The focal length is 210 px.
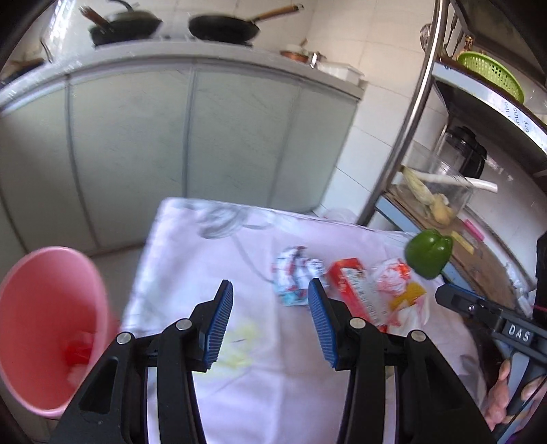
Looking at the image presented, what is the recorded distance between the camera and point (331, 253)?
1.006 ft

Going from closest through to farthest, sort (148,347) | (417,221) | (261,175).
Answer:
(148,347), (417,221), (261,175)

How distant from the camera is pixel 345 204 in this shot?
1.084 metres

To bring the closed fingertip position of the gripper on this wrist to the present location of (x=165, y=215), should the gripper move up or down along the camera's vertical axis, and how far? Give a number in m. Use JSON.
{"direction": "up", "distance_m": 0.059}

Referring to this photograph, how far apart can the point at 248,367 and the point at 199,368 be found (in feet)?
0.415

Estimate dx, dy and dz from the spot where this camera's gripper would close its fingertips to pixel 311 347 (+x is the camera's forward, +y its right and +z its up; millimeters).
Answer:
(64, 41, -86)

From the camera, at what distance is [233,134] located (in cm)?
67.1

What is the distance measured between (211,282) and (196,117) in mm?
559

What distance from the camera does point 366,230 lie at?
35.6cm

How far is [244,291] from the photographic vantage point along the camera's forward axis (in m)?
0.231

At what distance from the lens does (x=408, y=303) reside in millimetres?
230

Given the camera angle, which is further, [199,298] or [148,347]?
[199,298]

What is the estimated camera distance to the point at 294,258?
218 mm

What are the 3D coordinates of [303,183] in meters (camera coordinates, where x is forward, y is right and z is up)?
(1.031, 0.157, 0.244)

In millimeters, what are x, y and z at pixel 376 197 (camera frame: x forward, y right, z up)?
(498, 273, 89)

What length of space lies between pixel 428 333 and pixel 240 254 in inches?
12.06

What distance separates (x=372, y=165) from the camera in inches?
35.01

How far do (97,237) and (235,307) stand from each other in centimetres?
74.4

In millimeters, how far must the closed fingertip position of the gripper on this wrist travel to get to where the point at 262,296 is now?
108

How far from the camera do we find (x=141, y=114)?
45.5cm

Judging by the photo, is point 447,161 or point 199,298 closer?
point 199,298

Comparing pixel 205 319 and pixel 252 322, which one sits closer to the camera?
pixel 205 319

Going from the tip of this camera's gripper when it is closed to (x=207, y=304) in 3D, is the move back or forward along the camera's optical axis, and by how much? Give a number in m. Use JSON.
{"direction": "back", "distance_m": 0.038}

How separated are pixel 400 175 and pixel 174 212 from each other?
1.758 ft

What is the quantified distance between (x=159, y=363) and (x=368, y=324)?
80mm

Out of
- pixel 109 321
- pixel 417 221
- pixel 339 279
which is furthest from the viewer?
pixel 417 221

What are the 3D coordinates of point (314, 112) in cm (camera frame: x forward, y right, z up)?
(76.5, 17.5, 49.7)
